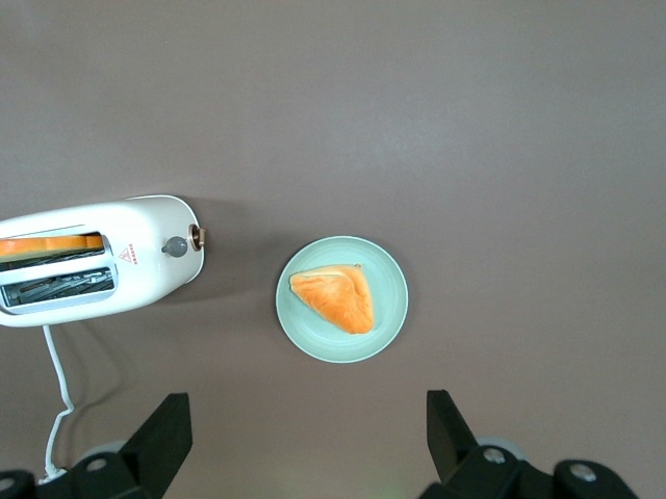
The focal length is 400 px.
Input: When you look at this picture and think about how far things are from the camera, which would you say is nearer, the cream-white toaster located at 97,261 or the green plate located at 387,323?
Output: The cream-white toaster is closer.
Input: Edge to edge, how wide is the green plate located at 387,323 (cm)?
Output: It's about 20.2 centimetres across.
